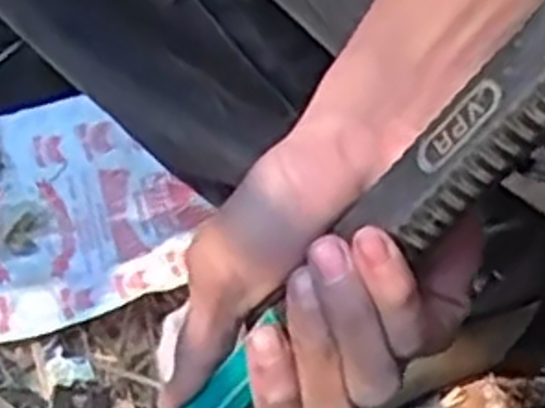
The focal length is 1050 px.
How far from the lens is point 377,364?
32.6 cm

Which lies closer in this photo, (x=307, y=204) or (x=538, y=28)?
(x=538, y=28)

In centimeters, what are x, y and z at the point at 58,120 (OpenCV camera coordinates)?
(-14.7, -5.7, 71.9)

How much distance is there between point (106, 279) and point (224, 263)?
267 millimetres

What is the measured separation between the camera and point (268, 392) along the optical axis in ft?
1.129

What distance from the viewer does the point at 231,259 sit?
352mm

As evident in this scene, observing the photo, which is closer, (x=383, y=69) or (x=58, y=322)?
(x=383, y=69)

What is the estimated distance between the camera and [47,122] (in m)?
0.717

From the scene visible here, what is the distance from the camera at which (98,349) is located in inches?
23.54

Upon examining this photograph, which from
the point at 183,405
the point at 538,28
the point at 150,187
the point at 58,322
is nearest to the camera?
the point at 538,28

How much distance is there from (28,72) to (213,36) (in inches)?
10.93

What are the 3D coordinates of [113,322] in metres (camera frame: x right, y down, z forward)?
(-0.092, 0.069, 0.600)

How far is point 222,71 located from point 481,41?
13.3 centimetres

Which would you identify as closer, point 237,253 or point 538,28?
point 538,28

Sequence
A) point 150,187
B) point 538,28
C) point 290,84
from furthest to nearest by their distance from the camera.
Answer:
point 150,187 → point 290,84 → point 538,28

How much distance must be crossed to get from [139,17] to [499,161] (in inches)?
7.29

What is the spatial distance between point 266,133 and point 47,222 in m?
0.220

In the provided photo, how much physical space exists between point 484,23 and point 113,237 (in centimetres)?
33.8

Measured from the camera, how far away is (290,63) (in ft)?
1.547

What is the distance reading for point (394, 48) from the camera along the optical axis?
1.206 ft

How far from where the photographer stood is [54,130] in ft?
2.351

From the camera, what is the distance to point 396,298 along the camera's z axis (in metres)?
0.322

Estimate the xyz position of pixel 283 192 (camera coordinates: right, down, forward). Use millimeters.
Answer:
(4, -3, 346)
